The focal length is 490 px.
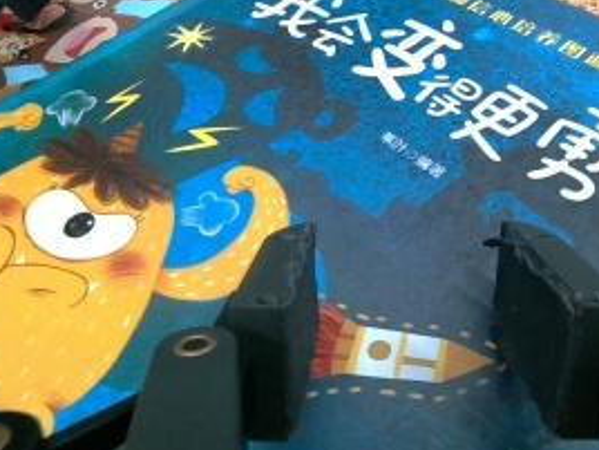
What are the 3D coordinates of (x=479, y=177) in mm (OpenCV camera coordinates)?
(48, -13, 126)

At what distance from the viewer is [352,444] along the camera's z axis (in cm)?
9.6

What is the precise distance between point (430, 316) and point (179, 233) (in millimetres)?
69

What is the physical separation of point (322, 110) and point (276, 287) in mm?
90

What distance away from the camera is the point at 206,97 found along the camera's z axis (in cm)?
16.4

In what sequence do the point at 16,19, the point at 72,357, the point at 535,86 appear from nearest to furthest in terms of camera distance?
the point at 72,357 < the point at 535,86 < the point at 16,19

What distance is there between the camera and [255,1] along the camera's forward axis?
192 millimetres

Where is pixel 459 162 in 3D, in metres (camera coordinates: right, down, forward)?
(0.044, -0.017, 0.130)

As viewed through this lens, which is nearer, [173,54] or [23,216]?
[23,216]

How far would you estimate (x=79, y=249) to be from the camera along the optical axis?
0.451ft

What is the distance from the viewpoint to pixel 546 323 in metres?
0.07

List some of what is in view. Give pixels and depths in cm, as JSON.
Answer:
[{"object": "blue book", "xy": [521, 155], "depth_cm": 12.7}]

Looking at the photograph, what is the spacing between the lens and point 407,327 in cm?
10.7

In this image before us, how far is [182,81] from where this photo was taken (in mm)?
171

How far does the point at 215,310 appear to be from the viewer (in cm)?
11.9

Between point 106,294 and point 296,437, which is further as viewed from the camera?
point 106,294

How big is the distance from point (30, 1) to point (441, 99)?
17.2 centimetres

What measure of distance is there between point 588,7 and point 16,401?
0.706 ft
